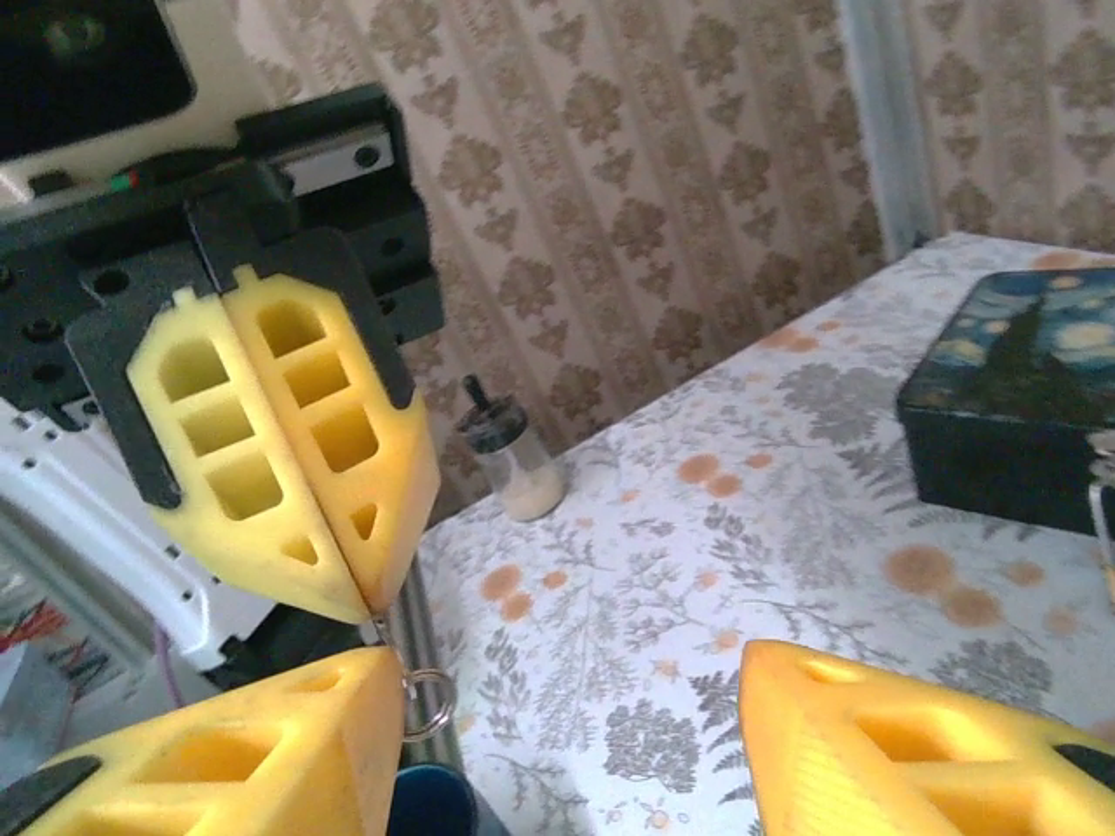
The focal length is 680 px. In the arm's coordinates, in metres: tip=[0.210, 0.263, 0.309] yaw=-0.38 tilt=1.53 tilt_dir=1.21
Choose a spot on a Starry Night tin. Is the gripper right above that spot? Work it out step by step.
Starry Night tin: at (1004, 399)
Going straight down, the gripper lands: below the image
Error right in the image ≈ 0.206 m
Error up in the image ≈ 0.295 m
Image right, in the arm's axes = (cos(yaw), sin(yaw)) = (cos(-0.38), sin(-0.38)) = (0.929, -0.371)
Image up, in the arm's axes = (-sin(yaw), cos(yaw)) = (0.371, 0.929)
Move = error right × image right + error up × image up = 0.206 × (0.929, -0.371) + 0.295 × (0.371, 0.929) = (0.301, 0.198) m
Goal = tip + move = (0.210, 0.263) + (0.301, 0.198) = (0.511, 0.461) m
Distance to move = √(0.301² + 0.198²) = 0.360 m
Lined up (within 0.02 m)? 0.360 ≥ 0.02, so no
